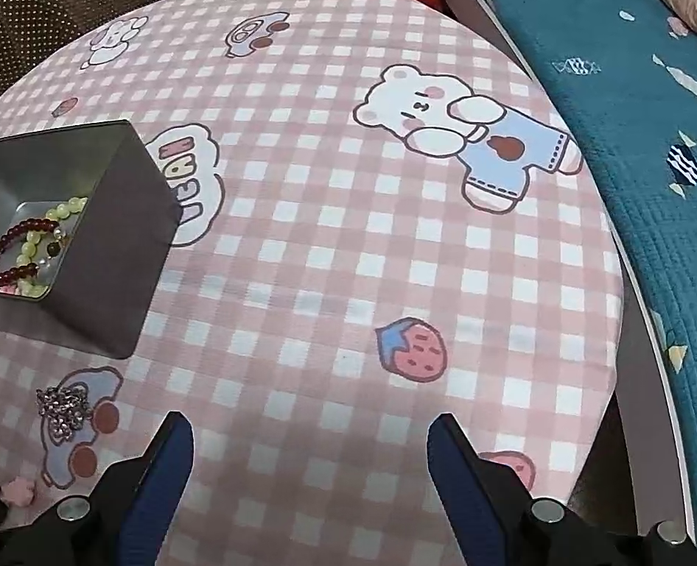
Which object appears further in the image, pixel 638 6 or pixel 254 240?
pixel 638 6

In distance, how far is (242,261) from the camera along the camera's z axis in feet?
0.722

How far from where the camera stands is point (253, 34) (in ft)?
1.037

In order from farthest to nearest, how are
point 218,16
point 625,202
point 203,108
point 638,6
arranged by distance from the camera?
point 638,6 > point 625,202 > point 218,16 > point 203,108

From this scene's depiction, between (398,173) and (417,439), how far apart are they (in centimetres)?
13.5

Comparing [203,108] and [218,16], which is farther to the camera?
[218,16]

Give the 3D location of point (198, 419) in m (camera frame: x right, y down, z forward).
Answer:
(-0.065, 0.060, 0.185)

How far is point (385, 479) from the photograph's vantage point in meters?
0.168

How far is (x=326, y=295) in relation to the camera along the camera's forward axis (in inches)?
8.17

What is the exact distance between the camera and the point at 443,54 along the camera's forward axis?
0.283 meters

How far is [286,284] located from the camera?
8.35 inches

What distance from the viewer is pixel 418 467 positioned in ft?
0.555

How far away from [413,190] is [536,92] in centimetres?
12.2

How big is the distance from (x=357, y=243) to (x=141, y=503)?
0.534ft

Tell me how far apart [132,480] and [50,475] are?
0.151 metres

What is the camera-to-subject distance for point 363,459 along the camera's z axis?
0.173 meters

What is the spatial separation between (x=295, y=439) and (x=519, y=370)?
99 millimetres

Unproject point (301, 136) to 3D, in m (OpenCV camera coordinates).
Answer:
(-0.026, -0.085, 0.254)

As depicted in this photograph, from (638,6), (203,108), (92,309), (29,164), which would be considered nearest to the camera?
(92,309)

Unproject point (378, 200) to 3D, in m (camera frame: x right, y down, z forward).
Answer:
(0.015, -0.042, 0.229)

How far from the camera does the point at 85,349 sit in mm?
199

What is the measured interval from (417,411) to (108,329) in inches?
5.47

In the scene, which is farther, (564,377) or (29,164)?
(29,164)
